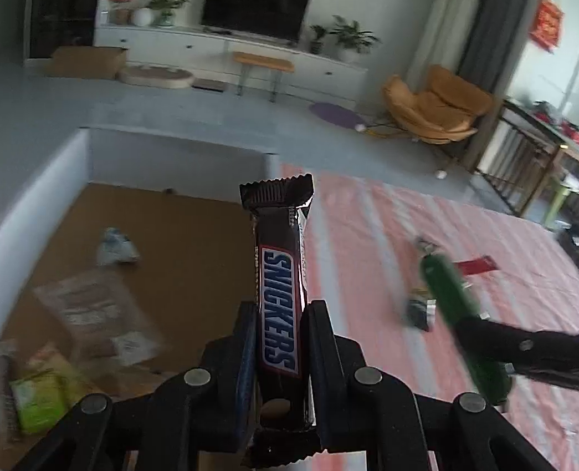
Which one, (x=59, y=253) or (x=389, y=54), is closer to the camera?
(x=59, y=253)

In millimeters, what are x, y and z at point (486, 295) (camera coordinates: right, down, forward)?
(355, 110, 536)

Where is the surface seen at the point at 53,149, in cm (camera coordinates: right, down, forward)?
(-125.1, -44.6, 145.4)

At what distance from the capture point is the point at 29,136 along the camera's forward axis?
4.877 feet

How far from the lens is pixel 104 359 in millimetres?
289

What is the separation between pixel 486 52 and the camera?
2.151 metres

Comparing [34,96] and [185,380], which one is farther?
[34,96]

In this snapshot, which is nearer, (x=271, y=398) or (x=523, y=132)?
(x=271, y=398)

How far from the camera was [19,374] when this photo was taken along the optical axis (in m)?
0.235

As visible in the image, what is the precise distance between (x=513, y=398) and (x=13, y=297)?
655mm

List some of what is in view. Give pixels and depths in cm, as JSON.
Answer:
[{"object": "brown chocolate bar", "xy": [278, 314], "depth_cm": 11.4}, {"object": "box", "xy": [0, 226], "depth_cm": 25.3}]

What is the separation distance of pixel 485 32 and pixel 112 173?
294.2 cm

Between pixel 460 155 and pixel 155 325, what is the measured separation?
111.60 inches

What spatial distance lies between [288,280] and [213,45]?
9.232ft

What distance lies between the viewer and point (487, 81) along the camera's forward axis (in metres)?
2.213

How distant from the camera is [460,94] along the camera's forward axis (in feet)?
7.348

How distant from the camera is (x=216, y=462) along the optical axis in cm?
24.2

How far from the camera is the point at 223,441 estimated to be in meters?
0.069
